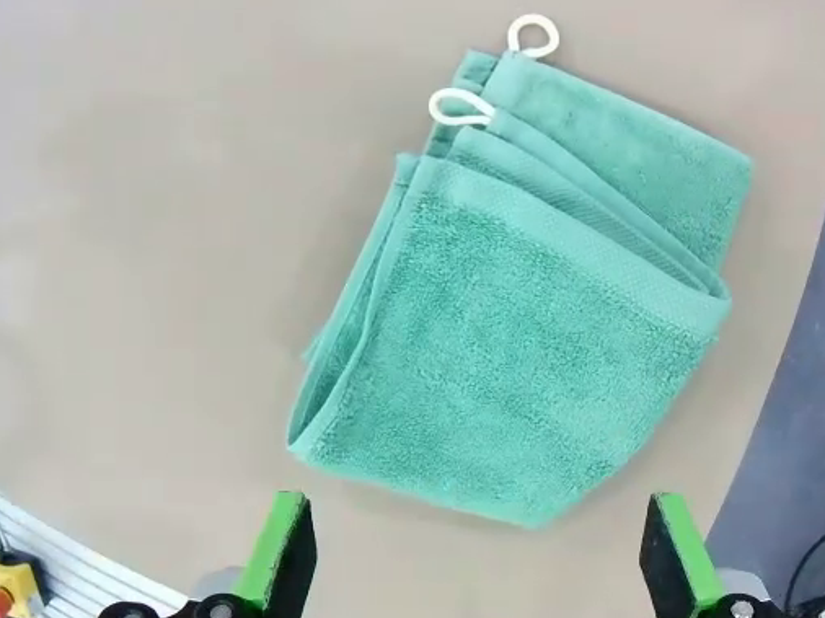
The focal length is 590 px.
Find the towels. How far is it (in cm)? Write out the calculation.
Pixel: (522, 341)
Endpoints: (370, 230), (688, 378)
Span in the image = √((688 − 370)² + (378 − 230)²) = 351 px
Real span ≈ 18.8 cm
Depth = focal length × real span ÷ span in the image = 590 × 18.8 ÷ 351 = 31.6 cm
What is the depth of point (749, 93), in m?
0.301
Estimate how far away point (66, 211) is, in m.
0.340
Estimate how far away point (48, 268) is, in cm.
34.9
